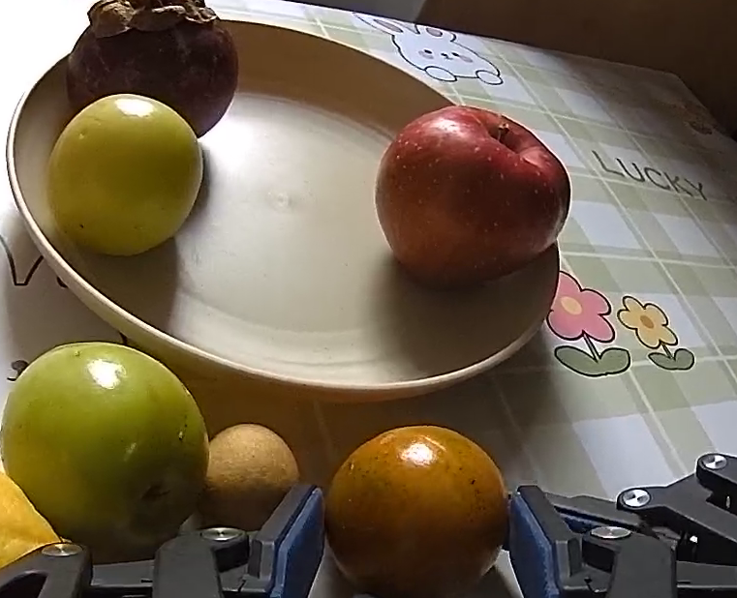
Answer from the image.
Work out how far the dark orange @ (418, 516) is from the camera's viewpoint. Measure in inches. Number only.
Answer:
5.7
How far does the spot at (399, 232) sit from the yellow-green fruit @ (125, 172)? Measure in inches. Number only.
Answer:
3.5
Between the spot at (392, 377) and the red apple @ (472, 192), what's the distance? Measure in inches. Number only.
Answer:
2.4
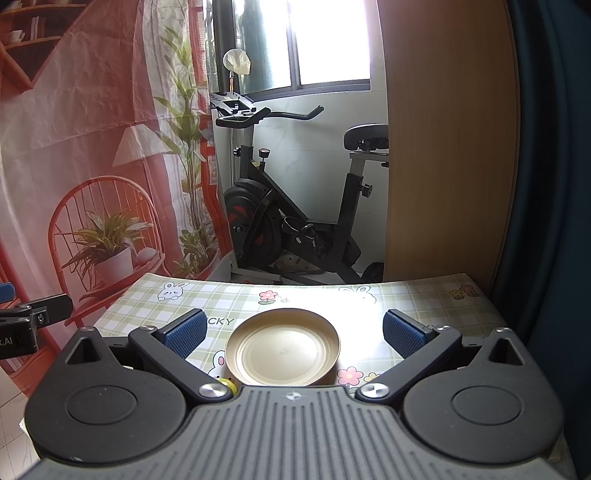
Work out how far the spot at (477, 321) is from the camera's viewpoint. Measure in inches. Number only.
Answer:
17.6
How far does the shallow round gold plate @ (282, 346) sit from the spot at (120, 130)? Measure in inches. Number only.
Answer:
31.6
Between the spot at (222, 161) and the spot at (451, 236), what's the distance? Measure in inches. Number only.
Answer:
52.1
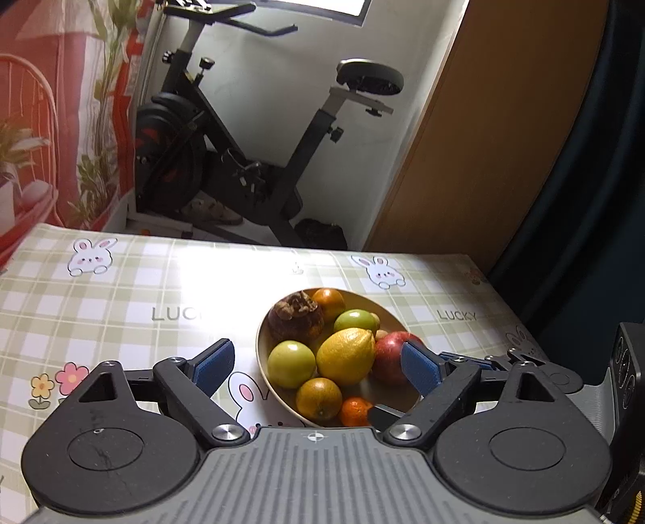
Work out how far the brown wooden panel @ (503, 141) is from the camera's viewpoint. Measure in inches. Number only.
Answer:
19.3
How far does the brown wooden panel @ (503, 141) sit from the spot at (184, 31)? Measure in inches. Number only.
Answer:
51.2
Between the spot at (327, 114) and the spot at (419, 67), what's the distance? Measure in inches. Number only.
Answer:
19.9
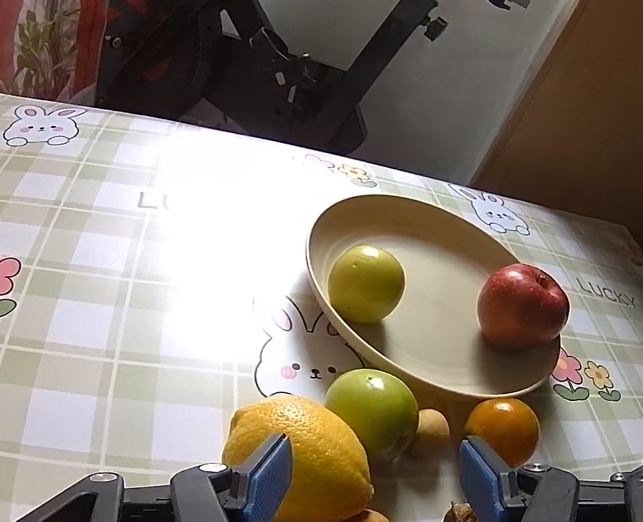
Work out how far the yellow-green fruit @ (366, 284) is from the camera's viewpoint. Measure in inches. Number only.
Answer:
11.5
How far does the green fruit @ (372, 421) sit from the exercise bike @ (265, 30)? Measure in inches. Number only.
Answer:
31.6
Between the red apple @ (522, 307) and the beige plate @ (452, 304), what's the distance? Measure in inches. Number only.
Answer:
2.6
